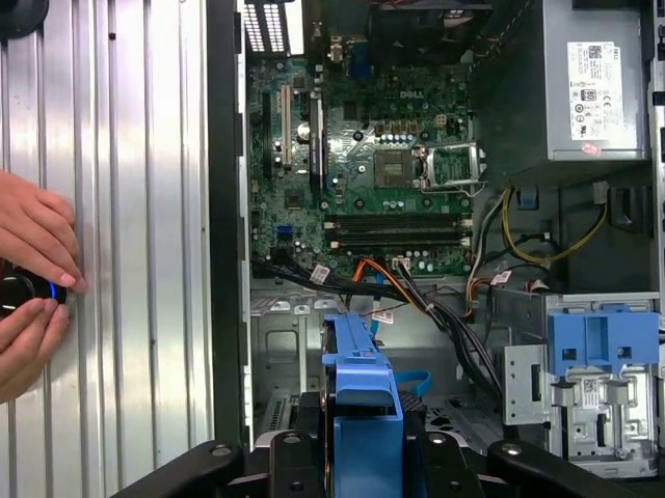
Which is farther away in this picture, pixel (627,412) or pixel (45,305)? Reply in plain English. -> Pixel (45,305), by depth.
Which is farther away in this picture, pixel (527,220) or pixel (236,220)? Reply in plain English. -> Pixel (527,220), by depth.
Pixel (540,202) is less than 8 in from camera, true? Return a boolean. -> False
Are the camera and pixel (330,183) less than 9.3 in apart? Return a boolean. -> False
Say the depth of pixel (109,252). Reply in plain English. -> I'd say 18.3 in.
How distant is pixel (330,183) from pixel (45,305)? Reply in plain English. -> approx 12.7 in
